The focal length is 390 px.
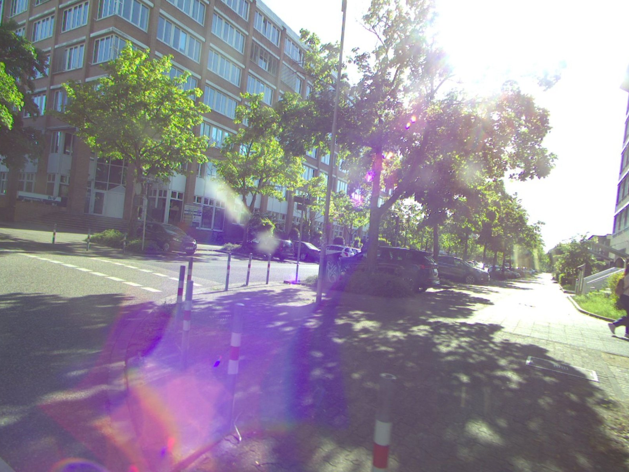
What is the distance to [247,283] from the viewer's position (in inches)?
435

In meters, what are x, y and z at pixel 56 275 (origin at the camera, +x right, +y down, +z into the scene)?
(-5.82, 0.86, 8.71)

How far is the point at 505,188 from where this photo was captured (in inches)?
518

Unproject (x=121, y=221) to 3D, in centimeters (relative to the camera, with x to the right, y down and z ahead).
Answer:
(-1467, -107, 2945)

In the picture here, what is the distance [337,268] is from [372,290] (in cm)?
277

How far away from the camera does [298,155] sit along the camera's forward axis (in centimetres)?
981

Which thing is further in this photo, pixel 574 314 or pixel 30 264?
pixel 574 314

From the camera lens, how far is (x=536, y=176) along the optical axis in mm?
10132

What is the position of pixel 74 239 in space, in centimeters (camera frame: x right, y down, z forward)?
(-1216, 18, 1963)

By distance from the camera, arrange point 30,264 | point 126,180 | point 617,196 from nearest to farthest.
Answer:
point 30,264 < point 126,180 < point 617,196

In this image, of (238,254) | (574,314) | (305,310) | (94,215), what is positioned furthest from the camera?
(94,215)

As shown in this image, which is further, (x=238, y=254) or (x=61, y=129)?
(x=61, y=129)

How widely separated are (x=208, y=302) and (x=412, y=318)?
4.18 m

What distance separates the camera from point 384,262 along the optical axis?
1417 cm

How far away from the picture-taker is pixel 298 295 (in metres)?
9.85

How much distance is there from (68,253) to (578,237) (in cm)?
3605

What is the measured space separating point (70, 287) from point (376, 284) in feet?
25.2

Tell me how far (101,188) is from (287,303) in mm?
41468

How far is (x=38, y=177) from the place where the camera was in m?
33.2

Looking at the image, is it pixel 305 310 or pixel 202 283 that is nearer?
pixel 305 310

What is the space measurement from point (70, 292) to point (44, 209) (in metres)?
26.5

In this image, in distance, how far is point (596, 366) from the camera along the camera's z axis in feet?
18.2

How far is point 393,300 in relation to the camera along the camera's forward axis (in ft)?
34.5
